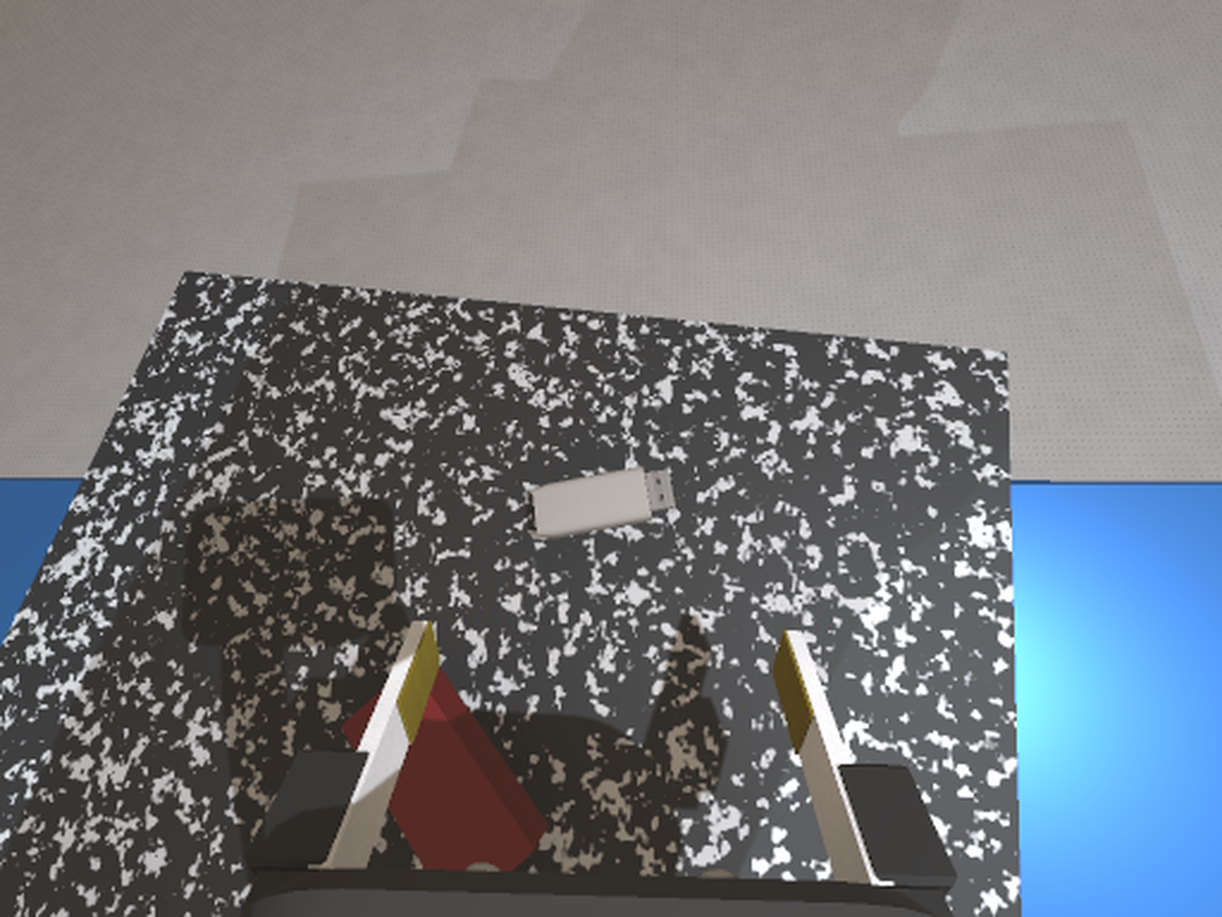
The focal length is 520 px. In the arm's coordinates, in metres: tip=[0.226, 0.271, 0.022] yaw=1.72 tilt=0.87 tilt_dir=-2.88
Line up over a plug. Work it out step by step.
Plug: at (600, 502)
Where the gripper would land, going straight down: (624, 640)
Error right in the picture ≈ -0.008 m
Error up in the picture ≈ 0.047 m
Picture right, in the arm's axes = (cos(yaw), sin(yaw)) = (cos(1.72), sin(1.72)) = (-0.149, 0.989)
Picture up, in the arm's axes = (-sin(yaw), cos(yaw)) = (-0.989, -0.149)
Move = error right * picture right + error up * picture up = -0.008 * (-0.149, 0.989) + 0.047 * (-0.989, -0.149) = (-0.045, -0.015) m
Goal = tip + move = (0.226, 0.271) + (-0.045, -0.015) = (0.181, 0.256) m
Length of the move = sqrt((-0.045)^2 + (-0.015)^2) = 0.047 m
Already lined up (within 0.02 m)? 0.047 >= 0.02, so no
